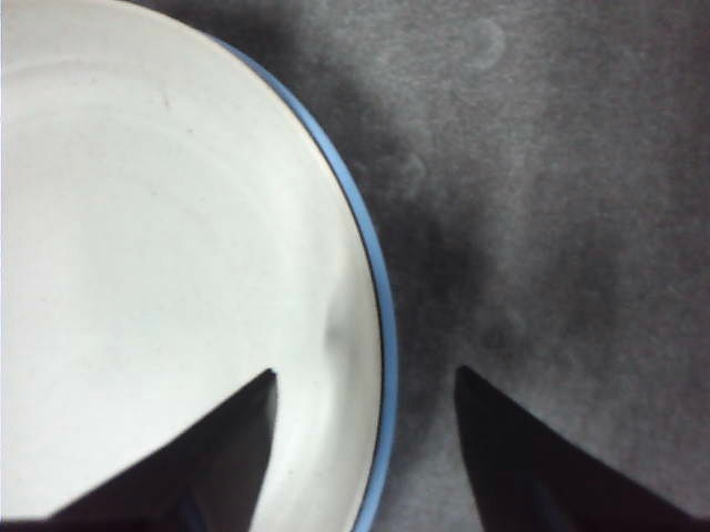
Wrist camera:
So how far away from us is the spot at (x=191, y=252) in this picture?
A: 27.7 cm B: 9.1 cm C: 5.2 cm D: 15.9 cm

D

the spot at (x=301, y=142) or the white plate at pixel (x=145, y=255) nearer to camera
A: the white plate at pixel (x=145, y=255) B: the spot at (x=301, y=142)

B

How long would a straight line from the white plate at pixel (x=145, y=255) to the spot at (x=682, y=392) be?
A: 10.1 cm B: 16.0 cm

B

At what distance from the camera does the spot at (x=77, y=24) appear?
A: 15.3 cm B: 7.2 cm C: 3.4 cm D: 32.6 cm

A

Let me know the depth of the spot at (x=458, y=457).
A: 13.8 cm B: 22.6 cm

A

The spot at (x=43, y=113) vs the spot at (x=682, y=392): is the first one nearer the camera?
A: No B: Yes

A

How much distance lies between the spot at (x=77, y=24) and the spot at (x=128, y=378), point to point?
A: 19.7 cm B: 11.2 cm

B

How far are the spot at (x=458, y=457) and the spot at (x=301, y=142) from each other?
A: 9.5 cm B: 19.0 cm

A

